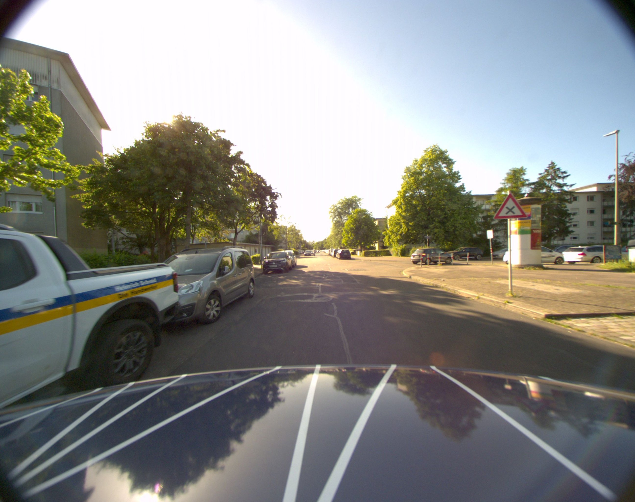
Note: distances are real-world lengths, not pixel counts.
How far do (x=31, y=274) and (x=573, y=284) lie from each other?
13627mm

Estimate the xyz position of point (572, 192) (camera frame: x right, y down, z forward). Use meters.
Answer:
(53.03, -12.68, 46.67)

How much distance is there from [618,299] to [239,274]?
10.5 meters

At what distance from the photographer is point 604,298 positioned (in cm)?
613

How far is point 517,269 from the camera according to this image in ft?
43.0

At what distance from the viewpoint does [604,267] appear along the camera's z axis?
12336 mm

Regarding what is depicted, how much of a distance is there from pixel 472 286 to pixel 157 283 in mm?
9782

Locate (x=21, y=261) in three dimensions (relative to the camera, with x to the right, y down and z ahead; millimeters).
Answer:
(-2584, 68, 1940)

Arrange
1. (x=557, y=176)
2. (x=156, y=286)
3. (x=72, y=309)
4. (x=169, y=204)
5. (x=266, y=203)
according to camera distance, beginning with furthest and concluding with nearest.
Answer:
(x=557, y=176) > (x=266, y=203) > (x=169, y=204) > (x=156, y=286) > (x=72, y=309)

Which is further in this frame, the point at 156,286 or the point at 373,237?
the point at 373,237

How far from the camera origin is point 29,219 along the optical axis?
1588 cm

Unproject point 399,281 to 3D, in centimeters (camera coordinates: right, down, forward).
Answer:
(403, 138, 1115)

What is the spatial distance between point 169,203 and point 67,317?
15.2 meters

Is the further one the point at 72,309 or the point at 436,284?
the point at 436,284

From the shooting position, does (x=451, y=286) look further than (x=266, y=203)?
No

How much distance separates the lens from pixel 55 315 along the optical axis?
200cm

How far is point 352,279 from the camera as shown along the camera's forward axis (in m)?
12.2

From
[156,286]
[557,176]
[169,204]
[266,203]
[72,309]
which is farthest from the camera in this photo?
[557,176]

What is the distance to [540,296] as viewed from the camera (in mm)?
6716

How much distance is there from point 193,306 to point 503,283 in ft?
35.1

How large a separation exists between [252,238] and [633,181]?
75176 millimetres

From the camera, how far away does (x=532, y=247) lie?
42.3ft

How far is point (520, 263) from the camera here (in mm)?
13254
